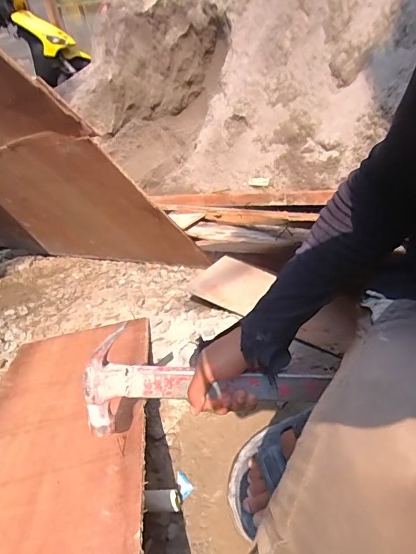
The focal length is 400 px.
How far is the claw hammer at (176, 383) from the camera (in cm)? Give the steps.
Edge pixels: (88, 418), (332, 377)
Physical span across the view ≈ 28.4 cm
Span in the image = √((332 - 88)² + (418 - 377)²) = 247 px
Distance = focal length × physical span / span in the image = 400 × 28.4 / 247 = 46.0 cm
